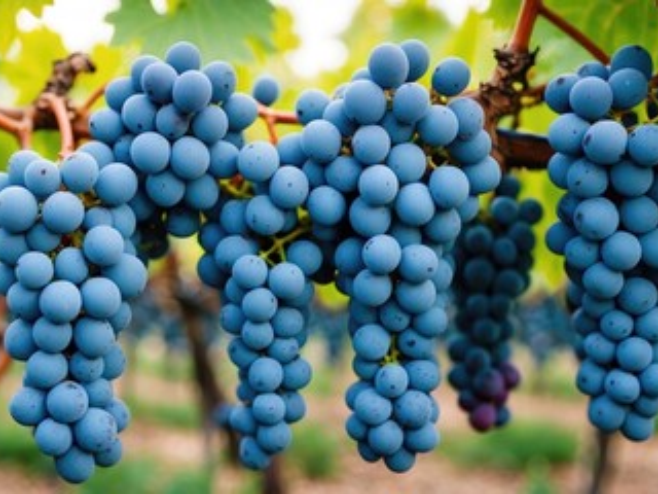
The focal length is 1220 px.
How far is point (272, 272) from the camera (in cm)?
50.5
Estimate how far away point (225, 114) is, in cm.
50.6
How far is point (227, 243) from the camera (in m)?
0.511
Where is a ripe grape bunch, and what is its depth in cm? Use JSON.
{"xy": [395, 227], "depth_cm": 50.5}
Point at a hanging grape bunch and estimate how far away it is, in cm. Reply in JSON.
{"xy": [628, 219], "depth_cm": 50.6}
